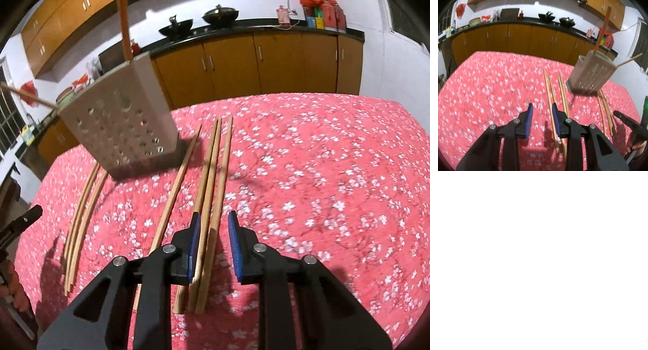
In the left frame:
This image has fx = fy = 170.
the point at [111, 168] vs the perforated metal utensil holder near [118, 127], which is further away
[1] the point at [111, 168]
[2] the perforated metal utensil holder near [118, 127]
1
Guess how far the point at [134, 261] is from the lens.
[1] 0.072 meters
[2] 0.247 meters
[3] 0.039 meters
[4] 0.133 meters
1
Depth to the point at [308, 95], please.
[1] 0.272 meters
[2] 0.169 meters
1
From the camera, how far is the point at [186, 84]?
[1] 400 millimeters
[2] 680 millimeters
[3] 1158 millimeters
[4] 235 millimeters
3
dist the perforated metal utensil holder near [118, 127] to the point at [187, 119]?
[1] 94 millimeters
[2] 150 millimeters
2
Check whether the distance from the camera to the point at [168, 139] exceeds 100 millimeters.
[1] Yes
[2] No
1
